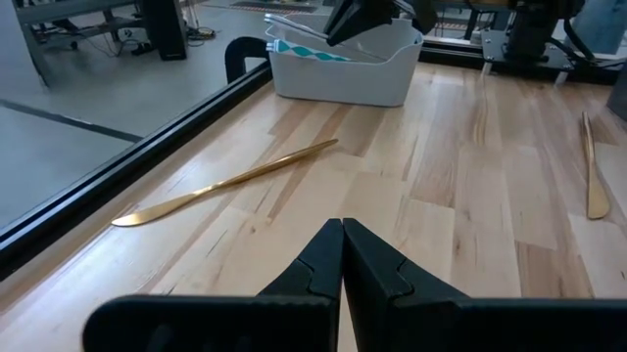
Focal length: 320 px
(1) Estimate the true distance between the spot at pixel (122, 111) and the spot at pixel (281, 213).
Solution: It's about 246.6 cm.
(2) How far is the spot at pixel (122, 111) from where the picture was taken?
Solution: Estimated at 225.9 cm.
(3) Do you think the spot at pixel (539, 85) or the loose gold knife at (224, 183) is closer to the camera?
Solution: Looks like the loose gold knife at (224, 183).
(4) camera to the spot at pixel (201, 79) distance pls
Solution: It's about 271.8 cm away.
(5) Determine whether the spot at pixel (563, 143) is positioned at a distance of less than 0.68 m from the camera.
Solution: Yep
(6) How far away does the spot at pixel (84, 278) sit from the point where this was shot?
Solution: 21.0 cm, roughly.
